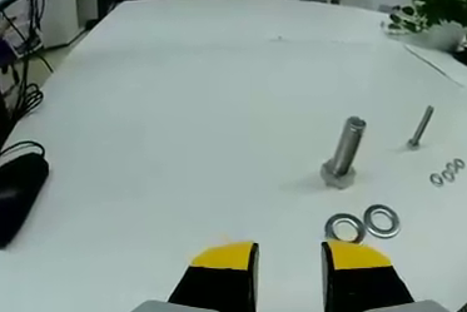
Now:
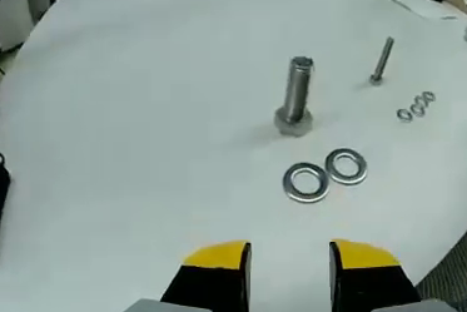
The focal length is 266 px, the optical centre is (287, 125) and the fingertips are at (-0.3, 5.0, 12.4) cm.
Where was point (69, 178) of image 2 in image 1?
[110, 185]
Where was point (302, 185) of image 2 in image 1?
[341, 234]
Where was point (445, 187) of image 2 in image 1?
[466, 248]
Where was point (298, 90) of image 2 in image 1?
[348, 148]
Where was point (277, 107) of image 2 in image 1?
[325, 160]
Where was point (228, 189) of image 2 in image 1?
[273, 228]
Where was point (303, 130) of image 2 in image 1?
[346, 184]
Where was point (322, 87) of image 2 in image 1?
[367, 146]
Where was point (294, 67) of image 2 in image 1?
[349, 125]
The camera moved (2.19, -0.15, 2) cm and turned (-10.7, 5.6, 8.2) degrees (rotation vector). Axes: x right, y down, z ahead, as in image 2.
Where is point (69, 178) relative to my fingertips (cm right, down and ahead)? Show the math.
In image 1: (110, 185)
Lens distortion: too large to triangulate
Estimated depth: about 17.2 cm
Right of the camera: about -19.2 cm
Down from the camera: about 4.7 cm
Offset = (right, down, depth) - fingertips = (-19.2, 4.7, 17.2) - (-0.3, 5.0, 12.4) = (-18.9, -0.3, 4.8) cm
Between the fingers? no
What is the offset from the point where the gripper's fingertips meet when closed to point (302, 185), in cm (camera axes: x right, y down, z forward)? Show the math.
In image 1: (341, 234)
Lens distortion: too large to triangulate
Estimated depth: about 20.0 cm
Right of the camera = (x - centre x) * depth / focal length = (302 - 287) * 20.0 / 266 = 1.1 cm
Down from the camera = (y - centre y) * depth / focal length = (185 - 125) * 20.0 / 266 = 4.5 cm
Offset = (right, down, depth) - fingertips = (1.1, 4.5, 20.0) - (-0.3, 5.0, 12.4) = (1.4, -0.5, 7.6) cm
Between the fingers? no
